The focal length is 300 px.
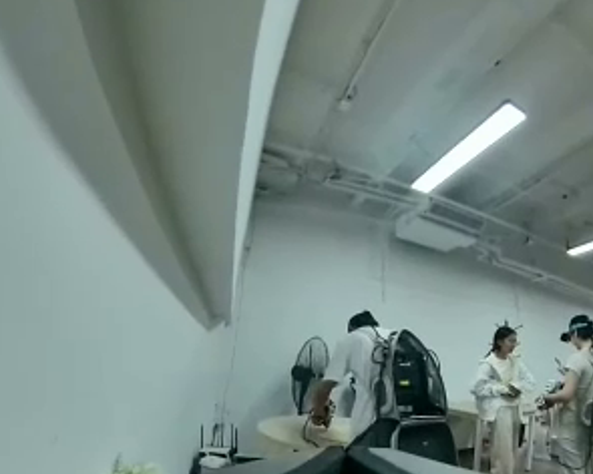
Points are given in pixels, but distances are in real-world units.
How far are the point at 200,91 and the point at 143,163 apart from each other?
178 millimetres

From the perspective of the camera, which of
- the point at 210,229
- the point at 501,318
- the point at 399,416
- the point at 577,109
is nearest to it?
the point at 210,229

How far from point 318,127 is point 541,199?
9.426ft

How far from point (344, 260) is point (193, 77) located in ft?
10.902

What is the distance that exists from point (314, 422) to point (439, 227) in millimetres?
2642

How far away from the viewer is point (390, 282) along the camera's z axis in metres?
3.590

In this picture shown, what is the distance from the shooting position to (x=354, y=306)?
338.7 cm

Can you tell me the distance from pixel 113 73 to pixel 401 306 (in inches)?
143.70

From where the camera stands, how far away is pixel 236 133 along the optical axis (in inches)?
17.81

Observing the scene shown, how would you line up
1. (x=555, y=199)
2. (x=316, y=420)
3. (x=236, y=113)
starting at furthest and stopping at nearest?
1. (x=555, y=199)
2. (x=316, y=420)
3. (x=236, y=113)

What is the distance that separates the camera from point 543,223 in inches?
136.07

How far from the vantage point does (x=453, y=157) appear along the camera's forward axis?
2201 mm

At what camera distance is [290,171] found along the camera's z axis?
3.169m

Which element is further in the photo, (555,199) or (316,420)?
(555,199)

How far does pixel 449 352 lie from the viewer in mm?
3373

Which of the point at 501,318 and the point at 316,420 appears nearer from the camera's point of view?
the point at 316,420

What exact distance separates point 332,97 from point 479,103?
3.812 feet

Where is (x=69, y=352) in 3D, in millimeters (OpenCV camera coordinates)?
(-283, 127, 315)

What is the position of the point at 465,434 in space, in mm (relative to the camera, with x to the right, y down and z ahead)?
(2076, 2398, 2865)

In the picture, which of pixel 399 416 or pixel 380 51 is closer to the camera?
pixel 399 416

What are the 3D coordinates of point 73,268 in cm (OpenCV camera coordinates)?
(-26.3, 2.6, 32.4)

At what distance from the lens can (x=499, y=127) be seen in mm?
1807

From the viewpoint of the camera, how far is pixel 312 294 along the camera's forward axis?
10.996ft
